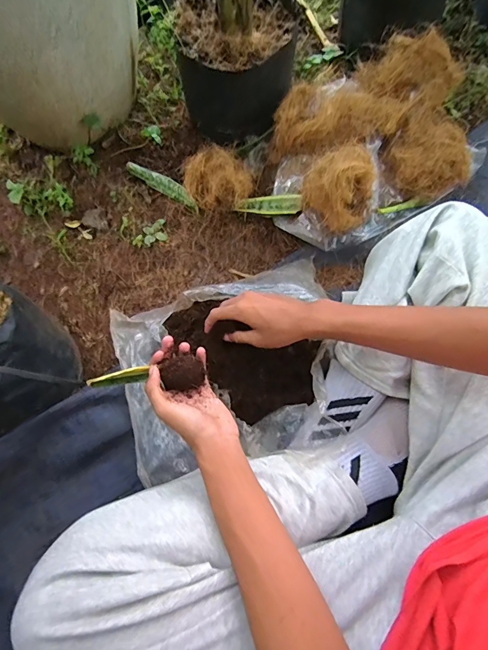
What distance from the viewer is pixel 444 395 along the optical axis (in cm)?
47.4

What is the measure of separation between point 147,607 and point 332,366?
1.220 ft

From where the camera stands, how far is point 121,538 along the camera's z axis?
15.16 inches

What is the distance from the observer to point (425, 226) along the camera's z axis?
50.1cm

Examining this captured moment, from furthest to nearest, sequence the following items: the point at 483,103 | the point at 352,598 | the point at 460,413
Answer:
the point at 483,103 → the point at 460,413 → the point at 352,598

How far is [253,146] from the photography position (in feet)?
2.30

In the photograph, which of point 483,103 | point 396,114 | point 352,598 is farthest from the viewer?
point 483,103

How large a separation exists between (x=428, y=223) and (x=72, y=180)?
0.62 meters

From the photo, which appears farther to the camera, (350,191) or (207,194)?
(207,194)

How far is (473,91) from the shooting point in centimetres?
80.6

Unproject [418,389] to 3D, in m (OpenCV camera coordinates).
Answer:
(0.228, 0.084, 0.488)

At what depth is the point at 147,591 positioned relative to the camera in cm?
34.9

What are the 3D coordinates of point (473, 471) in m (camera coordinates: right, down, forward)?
(0.262, 0.167, 0.427)

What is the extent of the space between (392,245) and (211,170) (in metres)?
0.33

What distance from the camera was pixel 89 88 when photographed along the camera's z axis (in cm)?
61.0

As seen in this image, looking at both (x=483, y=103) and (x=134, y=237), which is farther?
(x=483, y=103)

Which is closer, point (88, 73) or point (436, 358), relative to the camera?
point (436, 358)

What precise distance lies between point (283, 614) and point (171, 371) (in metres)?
0.28

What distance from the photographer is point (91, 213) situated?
27.43 inches

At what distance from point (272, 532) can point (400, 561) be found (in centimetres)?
14.6

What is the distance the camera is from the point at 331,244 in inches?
25.33

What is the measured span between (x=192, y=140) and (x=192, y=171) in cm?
14.4

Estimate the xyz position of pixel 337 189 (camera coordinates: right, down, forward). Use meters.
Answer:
(0.143, -0.207, 0.568)
